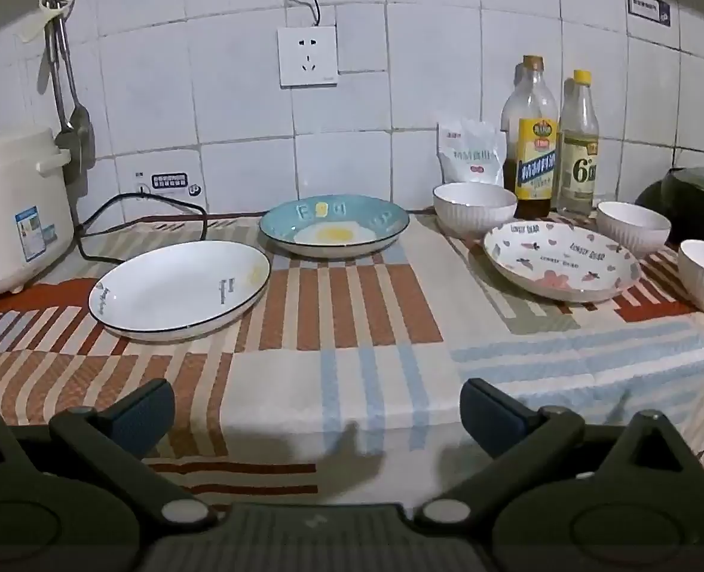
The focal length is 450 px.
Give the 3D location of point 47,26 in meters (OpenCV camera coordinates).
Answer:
(-0.479, -0.421, 0.501)

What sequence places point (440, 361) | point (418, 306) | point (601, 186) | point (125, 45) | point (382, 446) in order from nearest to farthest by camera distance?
point (382, 446) → point (440, 361) → point (418, 306) → point (125, 45) → point (601, 186)

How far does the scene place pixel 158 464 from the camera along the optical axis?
331 millimetres

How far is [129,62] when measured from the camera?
0.574 meters

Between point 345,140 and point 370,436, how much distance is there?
0.487 m

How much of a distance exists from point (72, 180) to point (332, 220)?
433 mm

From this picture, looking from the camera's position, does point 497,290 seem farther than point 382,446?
Yes

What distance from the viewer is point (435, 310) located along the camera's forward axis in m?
0.443

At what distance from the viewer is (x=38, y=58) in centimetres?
53.9

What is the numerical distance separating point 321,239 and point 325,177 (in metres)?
0.148

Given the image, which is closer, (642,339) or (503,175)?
(642,339)

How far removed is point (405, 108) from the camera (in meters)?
0.657

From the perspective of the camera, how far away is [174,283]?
49.6 cm

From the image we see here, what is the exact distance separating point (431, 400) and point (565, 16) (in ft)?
2.201

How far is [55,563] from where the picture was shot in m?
0.041

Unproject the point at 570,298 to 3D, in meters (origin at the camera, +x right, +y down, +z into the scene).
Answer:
(0.227, 0.014, 0.424)

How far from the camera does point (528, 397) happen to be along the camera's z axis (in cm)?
33.3

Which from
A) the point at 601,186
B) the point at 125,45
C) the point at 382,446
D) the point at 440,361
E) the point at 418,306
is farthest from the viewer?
the point at 601,186

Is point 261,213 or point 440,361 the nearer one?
point 440,361

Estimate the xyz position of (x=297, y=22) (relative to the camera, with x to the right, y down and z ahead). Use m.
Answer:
(-0.074, -0.392, 0.579)

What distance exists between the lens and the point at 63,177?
57.3 centimetres

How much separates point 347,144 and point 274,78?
15.5 centimetres

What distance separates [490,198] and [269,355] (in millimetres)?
417
